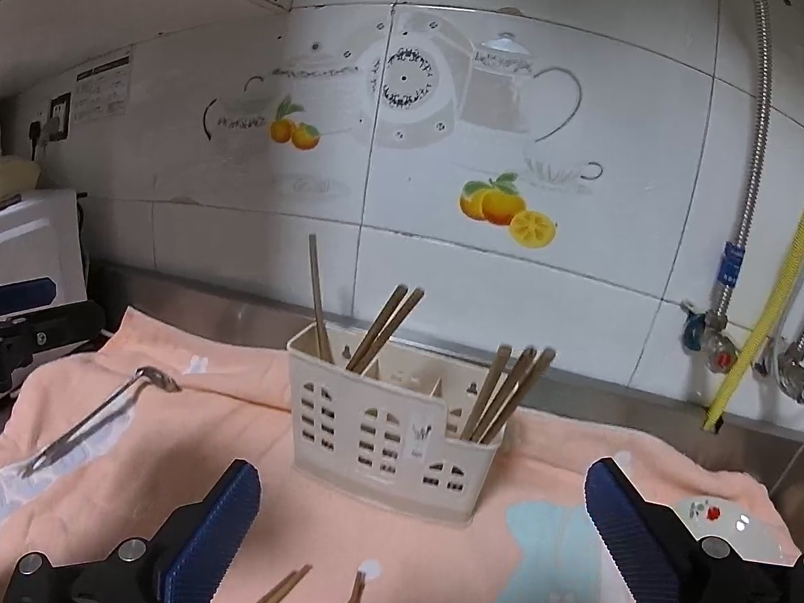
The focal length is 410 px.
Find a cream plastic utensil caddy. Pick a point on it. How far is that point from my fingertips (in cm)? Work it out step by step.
Where the fingertips would meet: at (422, 462), depth: about 12.9 cm
Cream plastic utensil caddy: at (374, 432), depth: about 34.1 cm
Forward = object depth - fingertip depth = 34.1 - 12.9 = 21.2 cm
Right of the fingertips: about -3.9 cm
Down from the fingertips: about 3.4 cm
Total distance = sqrt(forward^2 + right^2 + down^2) = sqrt(21.2^2 + (-3.9)^2 + 3.4^2) = 21.8 cm
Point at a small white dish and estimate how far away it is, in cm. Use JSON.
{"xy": [710, 517], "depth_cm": 36.9}
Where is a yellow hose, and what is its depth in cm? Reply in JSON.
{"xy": [725, 390], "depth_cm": 38.6}
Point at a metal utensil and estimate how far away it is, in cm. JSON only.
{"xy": [153, 374], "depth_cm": 43.6}
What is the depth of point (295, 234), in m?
0.447
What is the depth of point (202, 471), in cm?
36.6
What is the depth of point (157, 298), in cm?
50.5
